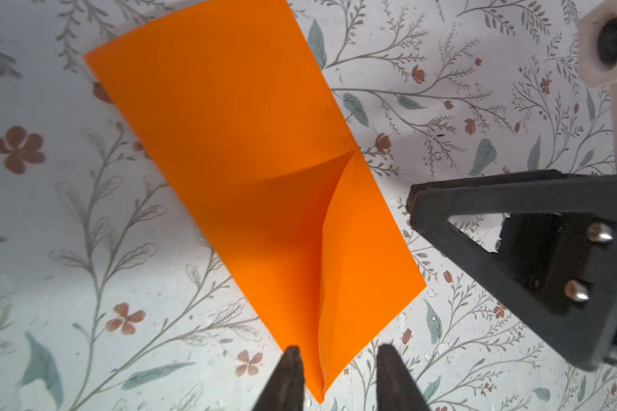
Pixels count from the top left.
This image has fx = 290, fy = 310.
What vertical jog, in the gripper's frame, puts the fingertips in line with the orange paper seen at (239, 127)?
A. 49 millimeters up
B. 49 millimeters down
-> A. 49 millimeters up
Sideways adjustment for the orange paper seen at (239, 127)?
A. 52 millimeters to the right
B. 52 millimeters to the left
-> B. 52 millimeters to the left
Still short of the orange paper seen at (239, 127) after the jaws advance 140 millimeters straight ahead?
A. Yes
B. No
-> B. No
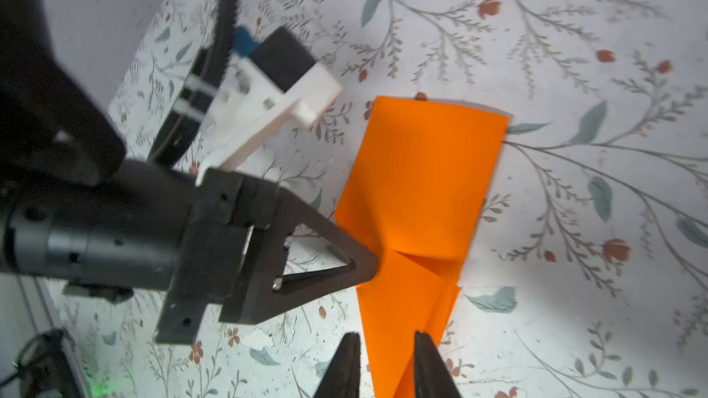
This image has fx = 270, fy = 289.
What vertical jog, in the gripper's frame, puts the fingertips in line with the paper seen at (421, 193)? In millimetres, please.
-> 5 millimeters up
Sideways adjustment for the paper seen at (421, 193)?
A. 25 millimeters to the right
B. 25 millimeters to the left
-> A. 25 millimeters to the right
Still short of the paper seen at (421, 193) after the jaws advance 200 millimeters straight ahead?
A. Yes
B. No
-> B. No
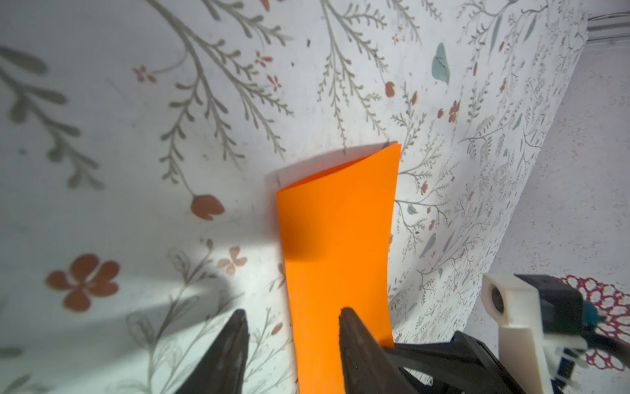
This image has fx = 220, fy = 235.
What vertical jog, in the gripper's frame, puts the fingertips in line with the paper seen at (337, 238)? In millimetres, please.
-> 8 millimeters up
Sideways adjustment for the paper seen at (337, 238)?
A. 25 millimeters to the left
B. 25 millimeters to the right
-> B. 25 millimeters to the right
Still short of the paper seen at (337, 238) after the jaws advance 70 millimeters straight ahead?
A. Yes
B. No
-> B. No
